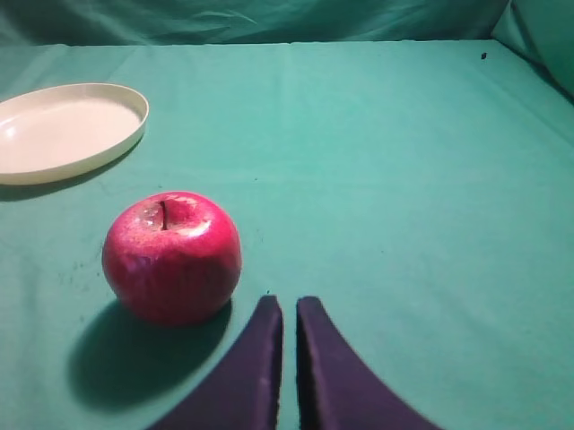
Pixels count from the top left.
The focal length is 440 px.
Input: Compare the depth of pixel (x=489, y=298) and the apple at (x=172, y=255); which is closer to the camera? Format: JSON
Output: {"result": "apple at (x=172, y=255)"}
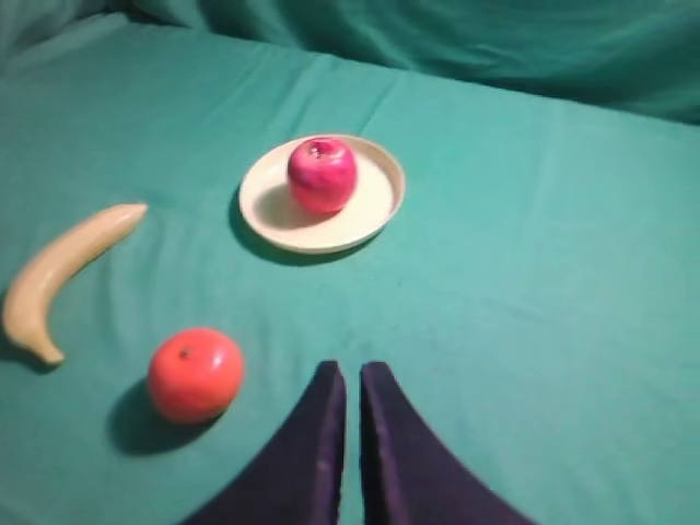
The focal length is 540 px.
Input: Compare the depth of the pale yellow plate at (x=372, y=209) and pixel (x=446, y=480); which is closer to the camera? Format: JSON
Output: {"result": "pixel (x=446, y=480)"}
